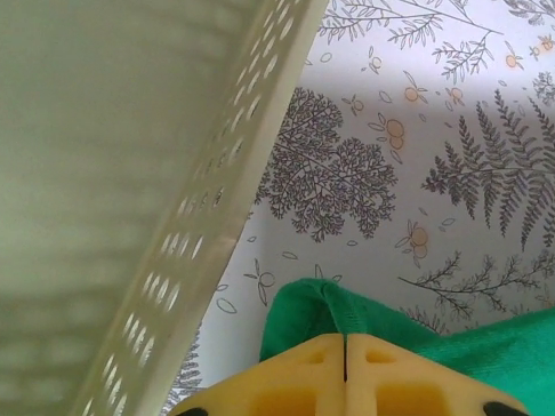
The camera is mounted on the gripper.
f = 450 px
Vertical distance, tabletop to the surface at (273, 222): 0 millimeters
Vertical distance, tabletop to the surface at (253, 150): 82 millimeters
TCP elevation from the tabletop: 110 millimeters
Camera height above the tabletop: 197 millimeters
